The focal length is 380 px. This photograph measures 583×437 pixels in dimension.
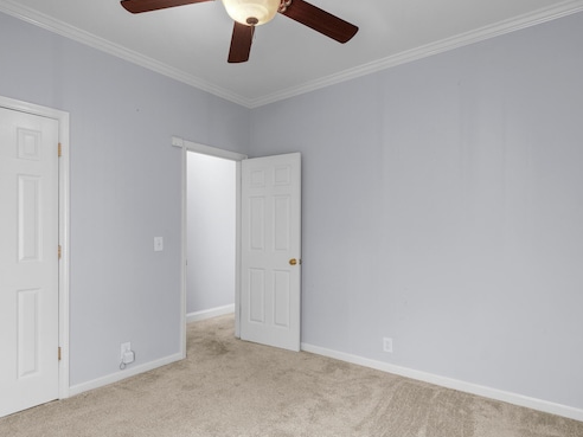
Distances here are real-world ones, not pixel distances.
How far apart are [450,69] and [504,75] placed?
40 cm

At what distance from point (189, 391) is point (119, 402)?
1.62ft

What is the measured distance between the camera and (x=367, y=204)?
345cm

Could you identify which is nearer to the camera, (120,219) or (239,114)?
(120,219)

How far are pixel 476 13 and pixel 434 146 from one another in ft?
3.11

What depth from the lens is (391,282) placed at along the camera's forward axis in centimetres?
329

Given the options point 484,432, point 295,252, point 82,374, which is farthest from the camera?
point 295,252

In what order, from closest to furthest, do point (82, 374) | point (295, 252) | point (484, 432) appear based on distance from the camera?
1. point (484, 432)
2. point (82, 374)
3. point (295, 252)

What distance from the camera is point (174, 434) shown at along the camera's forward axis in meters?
2.27

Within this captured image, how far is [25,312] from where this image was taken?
255 centimetres

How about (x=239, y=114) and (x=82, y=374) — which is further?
(x=239, y=114)

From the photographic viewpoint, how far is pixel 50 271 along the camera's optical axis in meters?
2.67

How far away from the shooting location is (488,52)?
9.41 ft

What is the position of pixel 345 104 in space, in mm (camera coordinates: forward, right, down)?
(3621, 512, -1084)

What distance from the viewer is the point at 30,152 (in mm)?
2583

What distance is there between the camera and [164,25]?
275 cm

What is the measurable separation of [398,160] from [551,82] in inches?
45.6

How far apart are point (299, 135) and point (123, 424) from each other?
9.64 ft

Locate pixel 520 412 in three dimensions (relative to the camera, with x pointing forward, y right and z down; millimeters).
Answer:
(2573, 1559, 1323)

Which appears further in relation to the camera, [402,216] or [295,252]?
[295,252]

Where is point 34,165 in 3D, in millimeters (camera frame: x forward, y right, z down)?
(2600, -1786, -370)

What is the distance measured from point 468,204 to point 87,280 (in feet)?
9.80

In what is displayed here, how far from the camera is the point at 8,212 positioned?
2474mm
